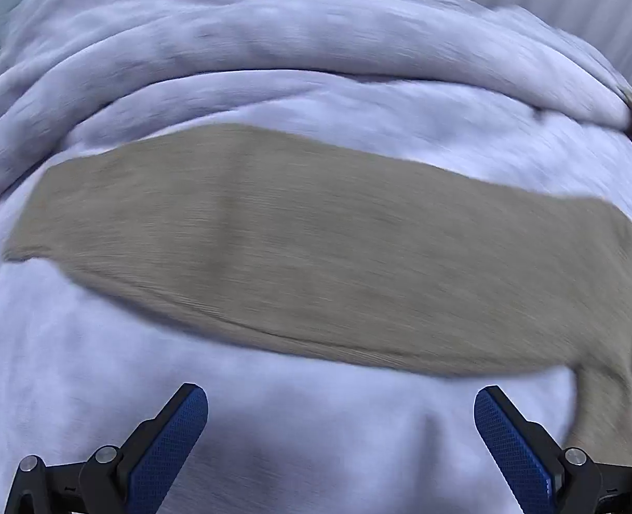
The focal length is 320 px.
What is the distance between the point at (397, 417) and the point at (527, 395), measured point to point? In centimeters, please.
6.8
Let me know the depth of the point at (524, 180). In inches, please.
8.0
